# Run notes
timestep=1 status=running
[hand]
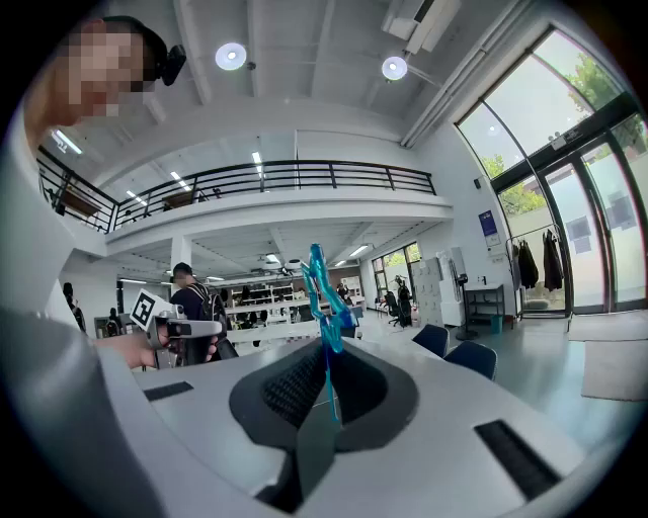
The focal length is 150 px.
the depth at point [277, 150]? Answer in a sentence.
From the look of it, point [277, 150] is 4.42m from the camera.
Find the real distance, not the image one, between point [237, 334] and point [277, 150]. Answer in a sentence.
The distance from point [237, 334] to point [277, 150] is 5.48m.
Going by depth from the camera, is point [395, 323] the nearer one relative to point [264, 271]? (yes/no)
no
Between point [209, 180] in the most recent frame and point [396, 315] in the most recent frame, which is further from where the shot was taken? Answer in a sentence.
Of point [396, 315] in the most recent frame and point [209, 180] in the most recent frame, the one farther from the camera is point [396, 315] in the most recent frame.
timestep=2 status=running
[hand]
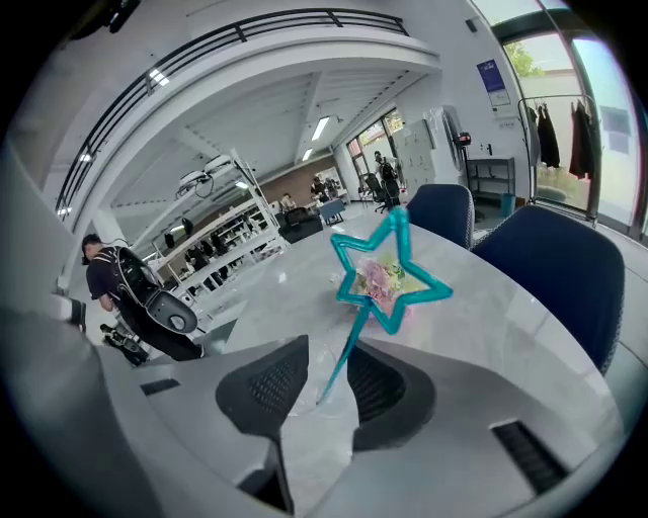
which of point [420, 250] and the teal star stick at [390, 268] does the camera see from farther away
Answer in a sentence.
Of point [420, 250] and the teal star stick at [390, 268], the one farther from the camera is point [420, 250].
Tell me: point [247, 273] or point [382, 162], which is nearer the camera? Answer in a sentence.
The nearer to the camera, of point [247, 273] and point [382, 162], is point [247, 273].
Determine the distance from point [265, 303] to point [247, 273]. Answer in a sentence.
In the real scene, point [265, 303] and point [247, 273] are separated by 1.96m, point to point.
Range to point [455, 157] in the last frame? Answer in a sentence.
From the look of it, point [455, 157] in the last frame is 1.52m from the camera.
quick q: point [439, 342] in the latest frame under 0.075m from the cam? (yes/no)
no
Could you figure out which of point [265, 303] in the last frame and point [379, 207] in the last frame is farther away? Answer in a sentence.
Between point [379, 207] in the last frame and point [265, 303] in the last frame, the one that lies farther from the camera is point [379, 207] in the last frame.
